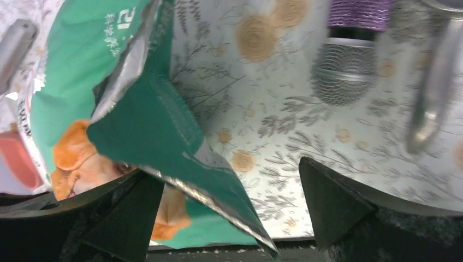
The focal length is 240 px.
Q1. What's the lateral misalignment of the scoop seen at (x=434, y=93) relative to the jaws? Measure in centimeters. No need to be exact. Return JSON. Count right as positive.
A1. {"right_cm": 16}

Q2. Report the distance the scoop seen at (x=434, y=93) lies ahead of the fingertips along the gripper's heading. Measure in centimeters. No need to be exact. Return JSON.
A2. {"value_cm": 7}

